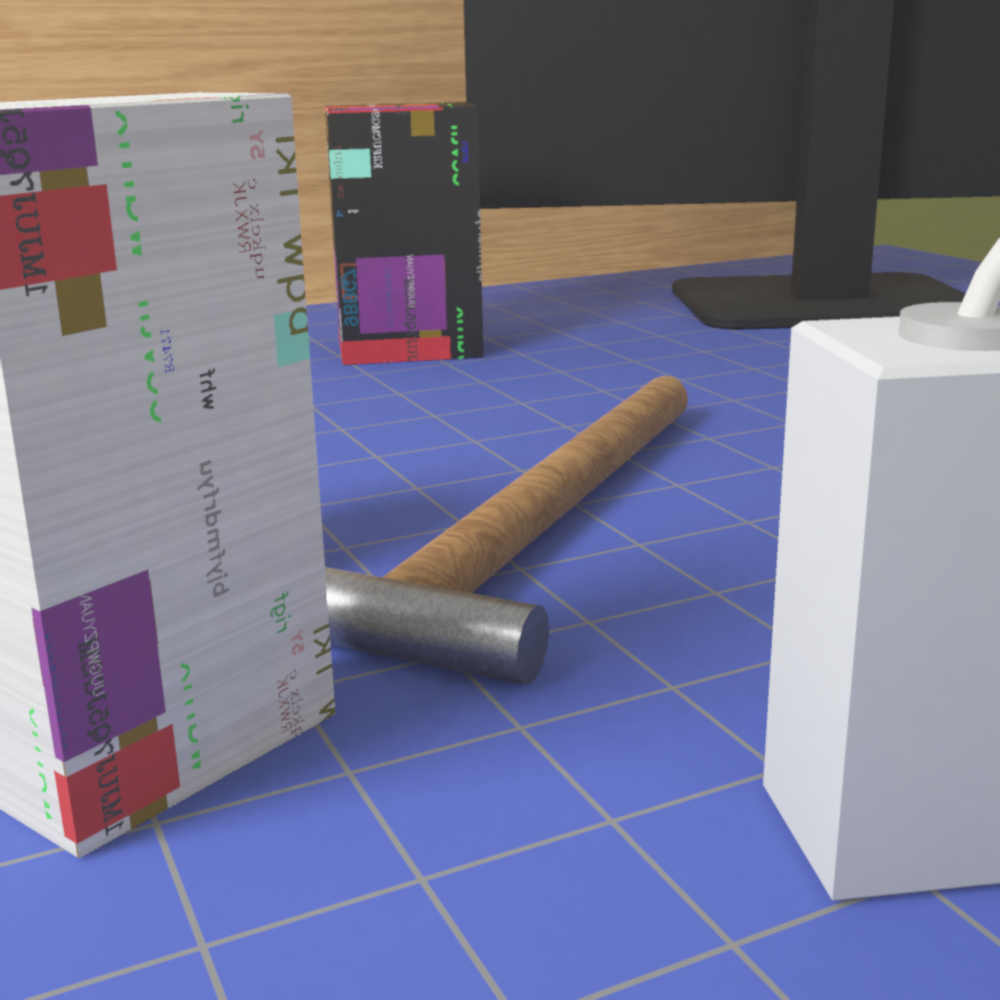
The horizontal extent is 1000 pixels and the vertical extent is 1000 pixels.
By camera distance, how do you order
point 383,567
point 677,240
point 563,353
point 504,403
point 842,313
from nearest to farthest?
1. point 383,567
2. point 504,403
3. point 563,353
4. point 842,313
5. point 677,240

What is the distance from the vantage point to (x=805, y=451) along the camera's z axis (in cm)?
30.4

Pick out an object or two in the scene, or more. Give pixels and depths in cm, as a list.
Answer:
- hammer (481, 549): 47.4 cm
- box (406, 231): 81.3 cm

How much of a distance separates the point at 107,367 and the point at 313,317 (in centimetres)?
69.5

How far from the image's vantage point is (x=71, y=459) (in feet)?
0.992

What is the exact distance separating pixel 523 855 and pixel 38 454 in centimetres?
15.8

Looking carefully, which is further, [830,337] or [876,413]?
[830,337]

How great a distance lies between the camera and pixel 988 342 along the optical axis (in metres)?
0.273

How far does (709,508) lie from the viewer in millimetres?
568

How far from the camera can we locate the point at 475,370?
2.684 ft

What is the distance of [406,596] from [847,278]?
2.134ft

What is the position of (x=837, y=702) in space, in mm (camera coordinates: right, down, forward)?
(79, 48, 294)

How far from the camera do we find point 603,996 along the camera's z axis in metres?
0.278

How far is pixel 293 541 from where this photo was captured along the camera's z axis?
367 millimetres

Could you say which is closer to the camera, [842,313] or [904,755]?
[904,755]

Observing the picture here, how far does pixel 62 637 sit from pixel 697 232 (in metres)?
1.114

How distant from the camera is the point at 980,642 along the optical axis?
0.286 meters

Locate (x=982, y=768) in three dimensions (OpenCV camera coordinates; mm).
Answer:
(115, 64, 298)
